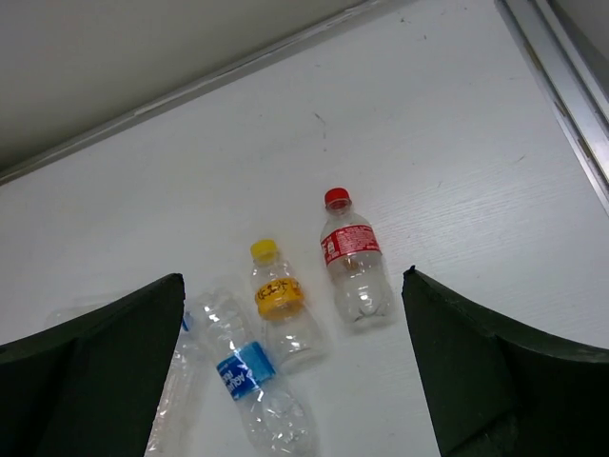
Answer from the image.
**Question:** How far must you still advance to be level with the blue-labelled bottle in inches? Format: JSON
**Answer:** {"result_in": 1.0}

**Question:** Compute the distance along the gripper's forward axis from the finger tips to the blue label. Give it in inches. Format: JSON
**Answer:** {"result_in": 2.4}

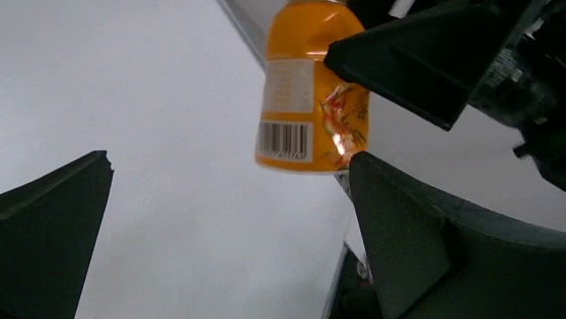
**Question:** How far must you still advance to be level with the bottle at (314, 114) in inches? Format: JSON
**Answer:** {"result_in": 1.7}

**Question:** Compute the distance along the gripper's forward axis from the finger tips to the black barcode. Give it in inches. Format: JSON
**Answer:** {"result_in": 1.4}

